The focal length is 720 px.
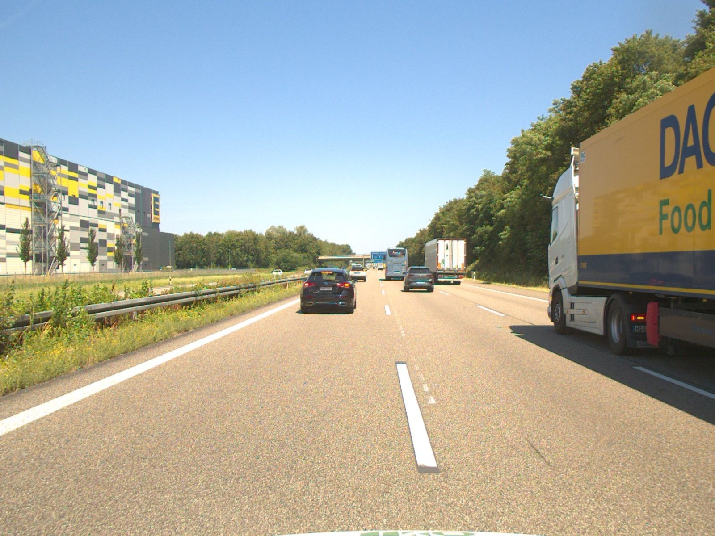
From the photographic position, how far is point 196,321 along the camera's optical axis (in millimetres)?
18481

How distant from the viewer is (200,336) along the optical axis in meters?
15.7

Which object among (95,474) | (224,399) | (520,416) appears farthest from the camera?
(224,399)

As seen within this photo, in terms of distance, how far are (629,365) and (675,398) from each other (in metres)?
2.93

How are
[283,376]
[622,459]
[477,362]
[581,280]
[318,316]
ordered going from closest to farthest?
1. [622,459]
2. [283,376]
3. [477,362]
4. [581,280]
5. [318,316]

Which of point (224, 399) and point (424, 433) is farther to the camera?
point (224, 399)

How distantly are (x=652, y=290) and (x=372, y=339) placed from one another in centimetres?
596

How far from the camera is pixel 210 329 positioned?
57.3 feet

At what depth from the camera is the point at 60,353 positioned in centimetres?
1035

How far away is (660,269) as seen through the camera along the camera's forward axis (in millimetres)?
10958

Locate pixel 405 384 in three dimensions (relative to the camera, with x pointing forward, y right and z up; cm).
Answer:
(936, 63, -144)

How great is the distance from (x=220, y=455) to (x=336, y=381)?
151 inches

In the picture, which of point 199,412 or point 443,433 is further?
point 199,412

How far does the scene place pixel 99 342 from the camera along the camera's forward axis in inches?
489

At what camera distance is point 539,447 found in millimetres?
6147

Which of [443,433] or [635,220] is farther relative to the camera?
[635,220]

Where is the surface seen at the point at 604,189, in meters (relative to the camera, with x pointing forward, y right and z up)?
(13.58, 4.70, 1.42)

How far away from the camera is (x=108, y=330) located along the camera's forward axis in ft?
50.9

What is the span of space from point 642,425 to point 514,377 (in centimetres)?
316

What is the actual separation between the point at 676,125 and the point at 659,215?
4.52ft

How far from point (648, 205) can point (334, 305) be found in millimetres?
11890

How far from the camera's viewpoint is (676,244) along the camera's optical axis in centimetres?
1041

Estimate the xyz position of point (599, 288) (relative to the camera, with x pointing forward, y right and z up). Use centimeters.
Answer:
(1480, 500, -40)
